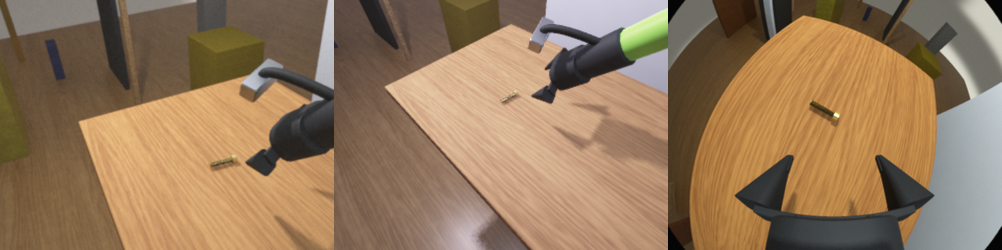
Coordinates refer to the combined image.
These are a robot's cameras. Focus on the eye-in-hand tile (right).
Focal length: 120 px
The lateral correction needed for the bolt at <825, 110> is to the left.
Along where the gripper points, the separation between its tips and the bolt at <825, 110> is 98 millimeters.
